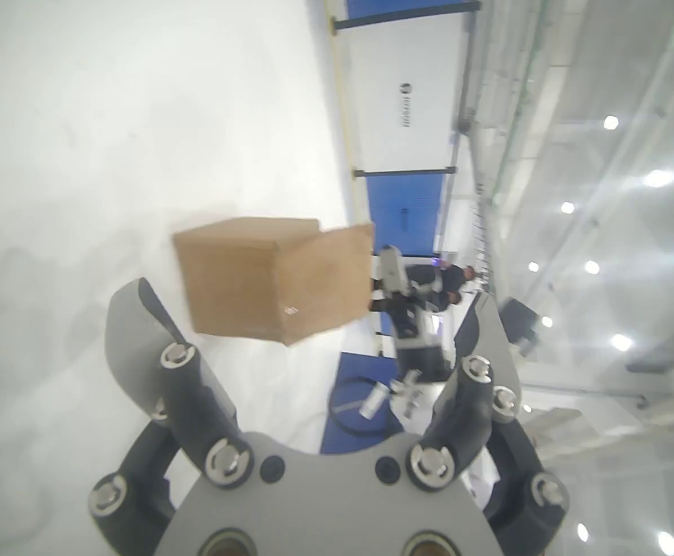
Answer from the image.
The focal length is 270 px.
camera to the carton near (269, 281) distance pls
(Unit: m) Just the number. 0.17
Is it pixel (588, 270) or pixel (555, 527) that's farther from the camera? pixel (588, 270)
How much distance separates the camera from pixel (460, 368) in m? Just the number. 0.08
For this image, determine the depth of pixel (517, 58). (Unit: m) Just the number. 3.78
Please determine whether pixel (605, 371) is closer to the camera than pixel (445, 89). no
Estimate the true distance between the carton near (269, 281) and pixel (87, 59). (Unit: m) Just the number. 0.15
